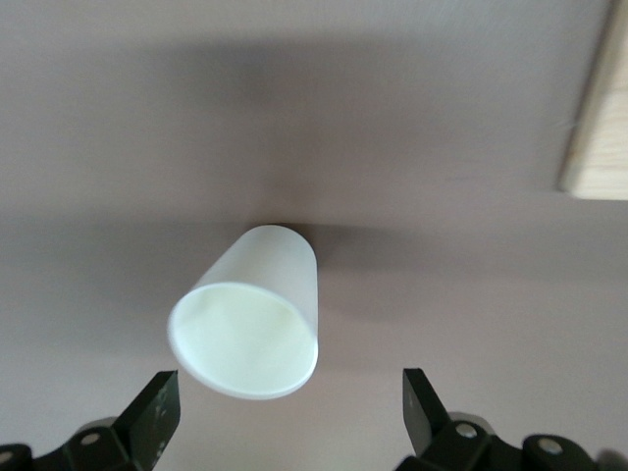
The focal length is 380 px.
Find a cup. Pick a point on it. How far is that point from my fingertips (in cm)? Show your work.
Where the fingertips would meet: pixel (291, 375), depth ≈ 16.4 cm
Cup: pixel (234, 358), depth ≈ 21.2 cm
Forward = object depth − fingertip depth = 21.2 − 16.4 = 4.8 cm
Right of the fingertips ≈ -3.5 cm
Down from the fingertips ≈ 0.8 cm
Distance = √(forward² + right² + down²) = √(4.8² + (-3.5)² + 0.8²) = 6.0 cm
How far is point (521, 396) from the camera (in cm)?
28.8
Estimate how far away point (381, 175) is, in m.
0.218
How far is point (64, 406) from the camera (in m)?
0.364
